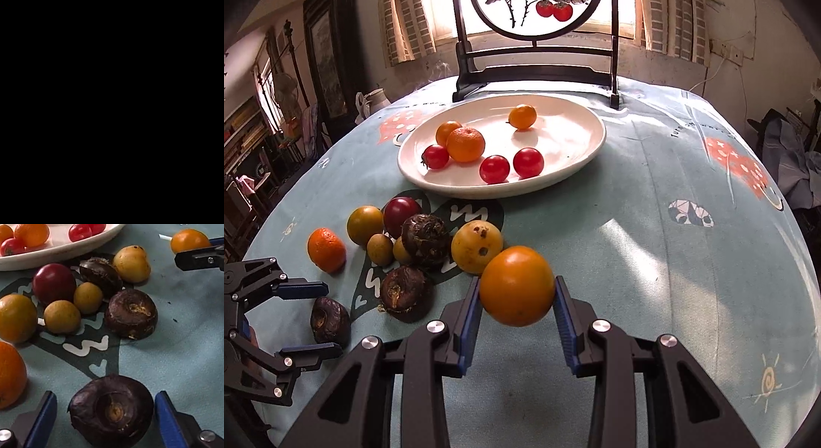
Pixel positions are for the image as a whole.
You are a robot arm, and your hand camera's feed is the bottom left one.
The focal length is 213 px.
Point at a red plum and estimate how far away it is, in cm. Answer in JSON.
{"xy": [53, 283], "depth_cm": 16.8}
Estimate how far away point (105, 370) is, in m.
0.148
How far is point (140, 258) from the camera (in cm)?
19.1
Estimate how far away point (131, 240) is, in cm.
26.3
